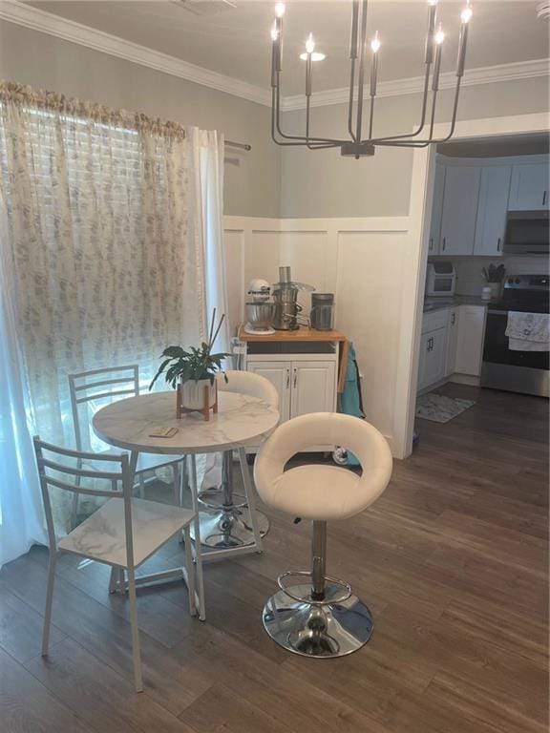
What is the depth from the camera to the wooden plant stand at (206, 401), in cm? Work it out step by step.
Opposite edges: (176, 402), (218, 402)
Real size across the line of sight ~ 18.9 cm
Size in pixels = 218 - 176 = 42 px
Focal length ~ 530 px
Depth = focal length * real size / size in pixels = 530 * 18.9 / 42 = 238.5 cm
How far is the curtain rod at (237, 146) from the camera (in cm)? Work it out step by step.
Opposite edges: (224, 143), (251, 148)
Real size across the line of sight ~ 19.0 cm
Size in pixels = sqrt((251 - 224)**2 + (148 - 143)**2) = 27 px
Depth = focal length * real size / size in pixels = 530 * 19.0 / 27 = 373.0 cm
